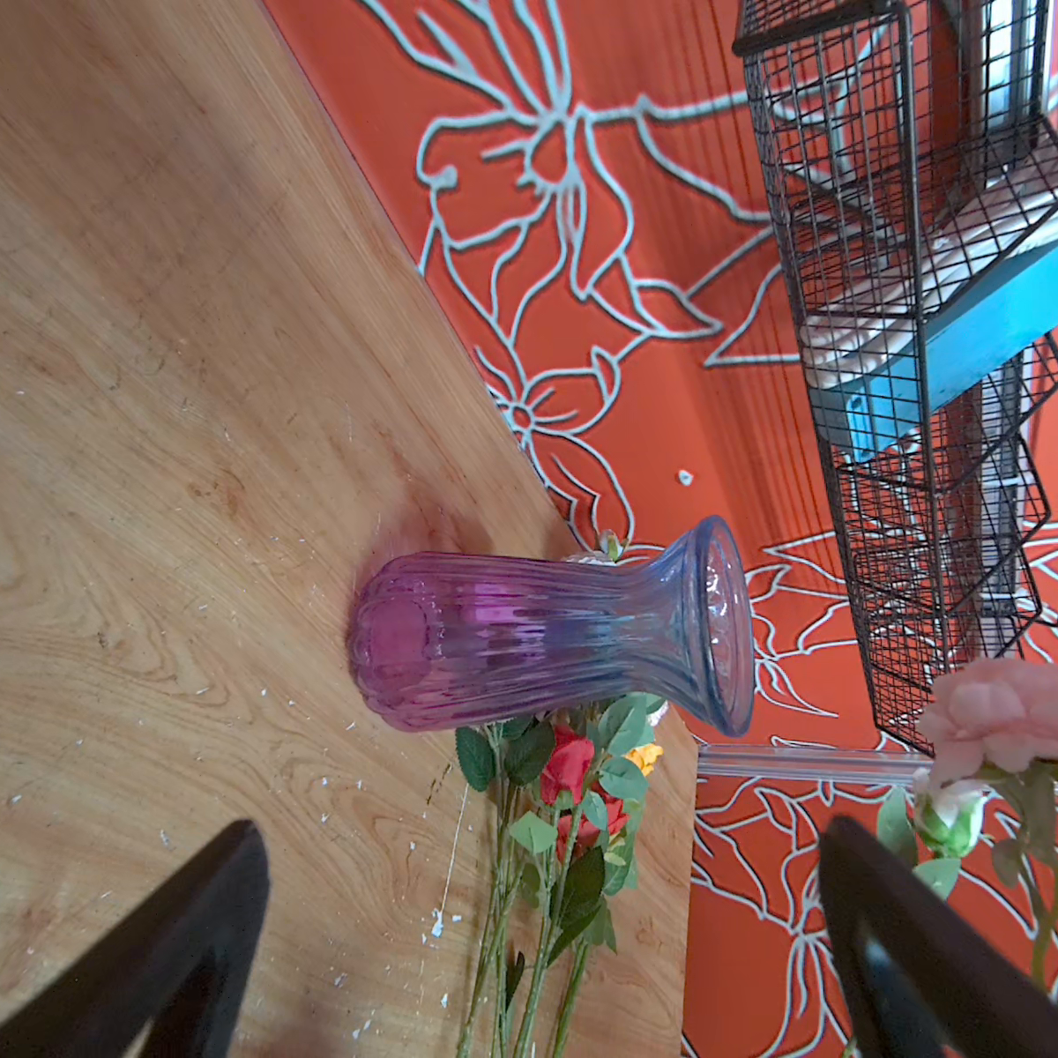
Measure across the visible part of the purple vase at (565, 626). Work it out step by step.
Real span ≈ 22.8 cm
Endpoints: (351, 626), (751, 626)
Apparent span = 751 - 351 = 400 px
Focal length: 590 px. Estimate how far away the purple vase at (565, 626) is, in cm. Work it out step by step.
Depth = focal length · real span / apparent span = 590 · 22.8 / 400 = 33.6 cm
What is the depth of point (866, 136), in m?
0.360
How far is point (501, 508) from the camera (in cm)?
53.9
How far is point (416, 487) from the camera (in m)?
0.439
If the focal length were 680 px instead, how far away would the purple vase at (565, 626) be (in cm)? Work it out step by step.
Depth = focal length · real span / apparent span = 680 · 22.8 / 400 = 38.8 cm
